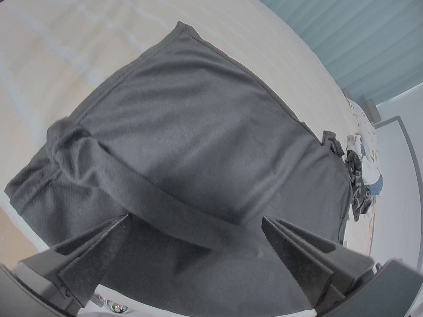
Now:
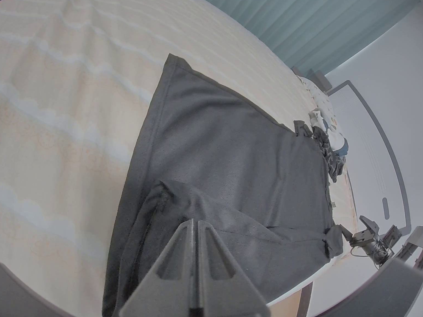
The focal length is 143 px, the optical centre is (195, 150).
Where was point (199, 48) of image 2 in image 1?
[223, 29]
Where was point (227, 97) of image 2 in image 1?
[233, 68]
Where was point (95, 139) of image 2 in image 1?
[83, 67]
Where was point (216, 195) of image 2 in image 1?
[167, 144]
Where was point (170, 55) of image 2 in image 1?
[179, 22]
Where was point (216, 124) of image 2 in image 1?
[204, 84]
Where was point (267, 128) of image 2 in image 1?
[279, 117]
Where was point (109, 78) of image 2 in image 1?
[117, 32]
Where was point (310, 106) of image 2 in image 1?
[352, 130]
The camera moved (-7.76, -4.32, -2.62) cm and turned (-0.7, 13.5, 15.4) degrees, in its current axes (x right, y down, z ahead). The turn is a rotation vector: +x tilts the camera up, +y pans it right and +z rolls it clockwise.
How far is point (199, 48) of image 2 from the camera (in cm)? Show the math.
Match in image 1: (223, 29)
Lens distortion: too large to triangulate
Depth by eye ~ 26.9 cm
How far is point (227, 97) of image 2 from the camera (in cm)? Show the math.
Match in image 1: (233, 68)
Lens distortion: too large to triangulate
Depth by eye ~ 22.4 cm
